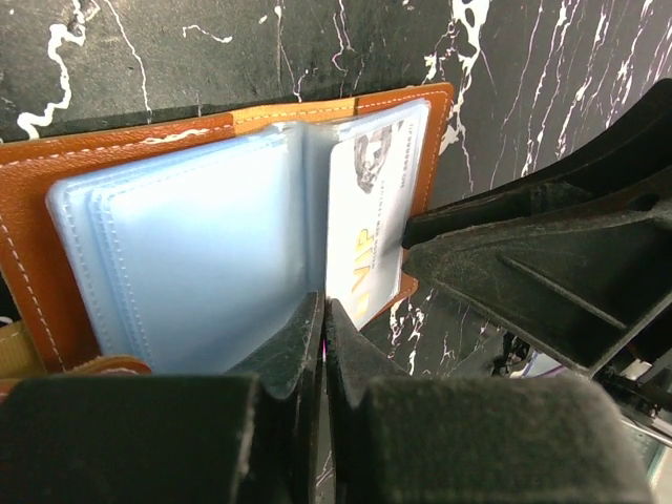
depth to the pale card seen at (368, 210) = 150 mm
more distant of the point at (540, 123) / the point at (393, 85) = the point at (540, 123)
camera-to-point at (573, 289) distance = 149 mm
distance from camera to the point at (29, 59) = 79 mm
